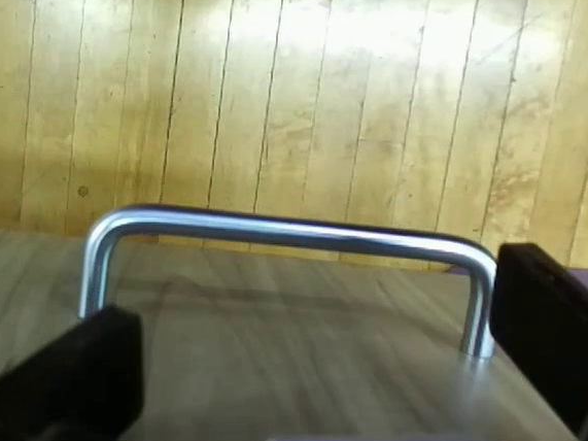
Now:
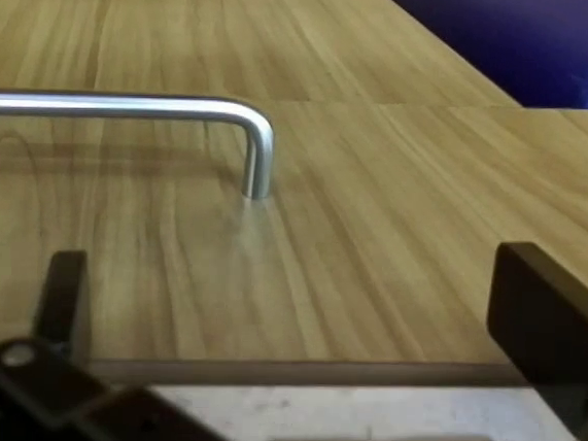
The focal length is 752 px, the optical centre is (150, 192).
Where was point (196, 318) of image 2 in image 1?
out of view
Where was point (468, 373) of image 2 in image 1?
out of view
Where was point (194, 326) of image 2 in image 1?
out of view
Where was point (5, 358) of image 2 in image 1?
on the gripper
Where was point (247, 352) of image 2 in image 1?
out of view
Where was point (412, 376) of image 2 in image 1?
out of view
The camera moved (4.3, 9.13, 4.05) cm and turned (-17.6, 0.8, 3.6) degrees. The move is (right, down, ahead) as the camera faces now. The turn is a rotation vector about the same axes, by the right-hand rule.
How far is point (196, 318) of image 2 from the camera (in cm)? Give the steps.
Same point in image 1: out of view, so can't triangulate
Depth ≈ 17.5 cm
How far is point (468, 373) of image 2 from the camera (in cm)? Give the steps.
Same point in image 1: out of view, so can't triangulate
Depth ≈ 16.3 cm
